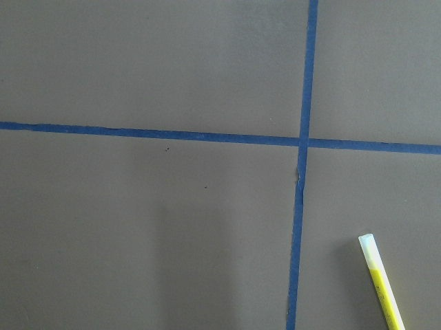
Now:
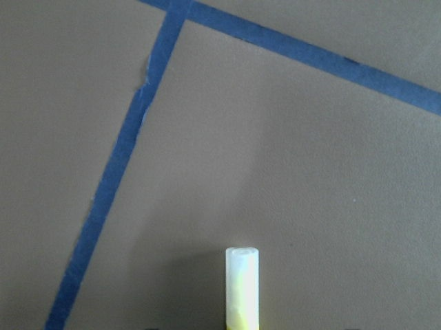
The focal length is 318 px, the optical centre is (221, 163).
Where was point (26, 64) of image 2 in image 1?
[245, 186]
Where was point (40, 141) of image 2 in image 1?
[262, 216]
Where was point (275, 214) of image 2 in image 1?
[373, 216]
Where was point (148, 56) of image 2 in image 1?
[296, 167]
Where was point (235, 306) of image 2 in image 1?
[370, 259]
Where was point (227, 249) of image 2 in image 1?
[358, 237]
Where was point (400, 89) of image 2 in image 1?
[409, 147]
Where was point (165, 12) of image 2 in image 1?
[298, 147]
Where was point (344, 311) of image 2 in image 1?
[416, 248]
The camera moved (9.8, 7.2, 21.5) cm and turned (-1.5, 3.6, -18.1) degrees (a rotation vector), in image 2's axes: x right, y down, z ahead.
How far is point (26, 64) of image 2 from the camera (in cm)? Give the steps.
Match in image 1: (245, 186)
Lens distortion: small
With the camera's turn undone = (245, 186) rotated by (1.5, -3.6, 18.1) degrees = (218, 181)
Disparity in x = 218 - 26 = 192 px
Pixels from centre = 218 - 221 = -3 px
Depth = (focal length * move right - pixels from centre * move ahead) / disparity = (318 * 9.8 - (-3) * 21.5) / 192 = (3116.4 - (-64.5)) / 192 = 3180.9 / 192 = 16.6 cm
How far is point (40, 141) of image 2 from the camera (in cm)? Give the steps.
Match in image 1: (262, 216)
Lens distortion: small
With the camera's turn undone = (262, 216) rotated by (1.5, -3.6, 18.1) degrees = (225, 214)
Disparity in x = 225 - 40 = 185 px
Pixels from centre = 225 - 221 = 4 px
Depth = (focal length * move right - pixels from centre * move ahead) / disparity = (318 * 9.8 - 4 * 21.5) / 185 = (3116.4 - 86) / 185 = 3030.4 / 185 = 16.4 cm
